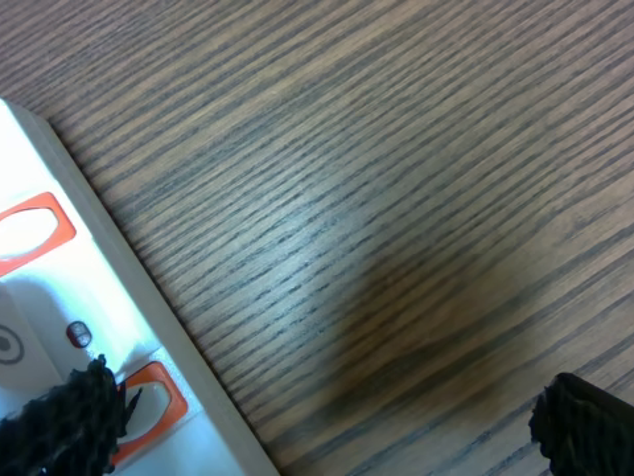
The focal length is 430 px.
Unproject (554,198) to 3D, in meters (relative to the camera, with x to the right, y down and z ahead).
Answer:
(0.069, -0.011, 0.121)

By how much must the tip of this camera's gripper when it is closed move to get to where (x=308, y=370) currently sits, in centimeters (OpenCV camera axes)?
(-0.8, 0.4, 2.9)

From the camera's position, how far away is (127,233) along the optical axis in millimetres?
133

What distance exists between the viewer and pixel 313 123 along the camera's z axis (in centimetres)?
13.1

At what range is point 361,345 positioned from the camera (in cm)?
12.3

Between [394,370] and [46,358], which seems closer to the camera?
[46,358]

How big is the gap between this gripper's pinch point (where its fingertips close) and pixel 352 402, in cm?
3.0

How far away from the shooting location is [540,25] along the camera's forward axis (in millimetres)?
127

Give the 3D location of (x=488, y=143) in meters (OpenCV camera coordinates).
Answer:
(0.051, -0.028, 0.125)

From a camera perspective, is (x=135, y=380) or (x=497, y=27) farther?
(x=497, y=27)

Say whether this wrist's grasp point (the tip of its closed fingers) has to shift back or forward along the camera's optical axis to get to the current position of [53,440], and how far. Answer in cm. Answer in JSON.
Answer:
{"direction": "back", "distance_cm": 2.2}

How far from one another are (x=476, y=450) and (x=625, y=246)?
7.2cm

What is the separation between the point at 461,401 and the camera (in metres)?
0.118

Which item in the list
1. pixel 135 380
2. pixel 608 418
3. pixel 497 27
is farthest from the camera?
pixel 497 27

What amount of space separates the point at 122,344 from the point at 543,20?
0.150m

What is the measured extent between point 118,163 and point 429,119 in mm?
97

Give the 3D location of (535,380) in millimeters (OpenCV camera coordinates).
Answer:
(61, 40, 117)

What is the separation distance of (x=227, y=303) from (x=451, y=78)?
9.5 cm

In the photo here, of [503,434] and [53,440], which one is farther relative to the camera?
[503,434]

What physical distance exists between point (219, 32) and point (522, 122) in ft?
0.322

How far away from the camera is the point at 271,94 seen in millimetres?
134

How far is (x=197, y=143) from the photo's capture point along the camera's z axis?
0.134 m

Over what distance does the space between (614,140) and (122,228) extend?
15.0cm

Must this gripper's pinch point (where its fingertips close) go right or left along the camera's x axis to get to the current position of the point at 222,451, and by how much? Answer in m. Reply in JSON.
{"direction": "left", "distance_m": 0.028}

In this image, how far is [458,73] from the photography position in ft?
0.420

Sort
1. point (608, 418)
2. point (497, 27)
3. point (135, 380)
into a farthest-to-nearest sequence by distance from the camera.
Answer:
point (497, 27) → point (135, 380) → point (608, 418)

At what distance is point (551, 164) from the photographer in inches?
4.82
